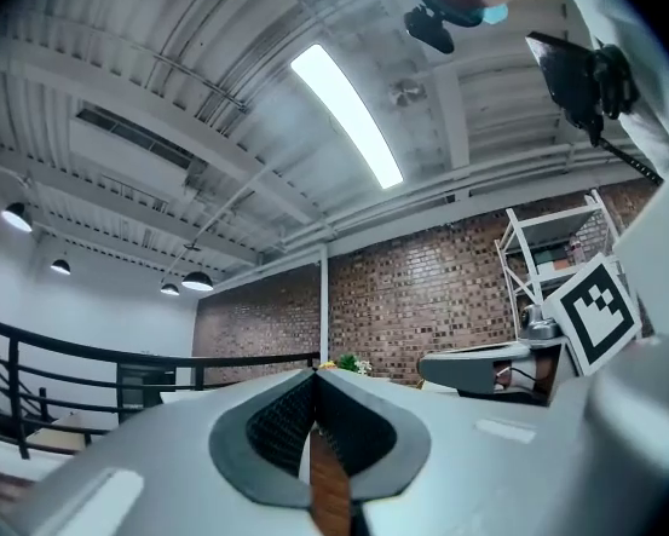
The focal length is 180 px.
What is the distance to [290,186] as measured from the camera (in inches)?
86.80

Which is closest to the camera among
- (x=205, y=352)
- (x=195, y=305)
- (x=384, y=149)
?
(x=384, y=149)

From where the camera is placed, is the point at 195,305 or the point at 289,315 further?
the point at 195,305

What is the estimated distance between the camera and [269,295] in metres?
3.418

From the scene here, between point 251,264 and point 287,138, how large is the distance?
9.073 ft

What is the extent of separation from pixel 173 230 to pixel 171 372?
545.4 cm

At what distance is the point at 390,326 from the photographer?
6.733ft

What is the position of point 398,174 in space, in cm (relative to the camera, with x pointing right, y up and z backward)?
(53.4, 76.6, -141.3)

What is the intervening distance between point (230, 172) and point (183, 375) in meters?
6.741

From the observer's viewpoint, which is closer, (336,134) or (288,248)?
(336,134)

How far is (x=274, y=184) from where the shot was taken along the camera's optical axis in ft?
6.323

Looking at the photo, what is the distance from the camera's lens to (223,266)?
4.542 meters

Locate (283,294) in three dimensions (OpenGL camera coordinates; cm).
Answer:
(-91.5, -47.9, -318.8)

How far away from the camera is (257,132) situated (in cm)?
149.5

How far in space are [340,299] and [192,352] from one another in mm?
5783

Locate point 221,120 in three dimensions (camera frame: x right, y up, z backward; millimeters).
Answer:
(-1007, 1424, -1283)

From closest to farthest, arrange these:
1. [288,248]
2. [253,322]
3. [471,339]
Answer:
1. [471,339]
2. [288,248]
3. [253,322]

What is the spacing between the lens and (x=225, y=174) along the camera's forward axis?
6.218 ft

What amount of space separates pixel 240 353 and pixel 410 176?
445.5cm

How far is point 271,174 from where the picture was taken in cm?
193.3

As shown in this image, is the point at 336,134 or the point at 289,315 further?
the point at 289,315

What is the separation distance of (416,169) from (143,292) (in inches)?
278.82

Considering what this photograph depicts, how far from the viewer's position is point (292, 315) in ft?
9.590
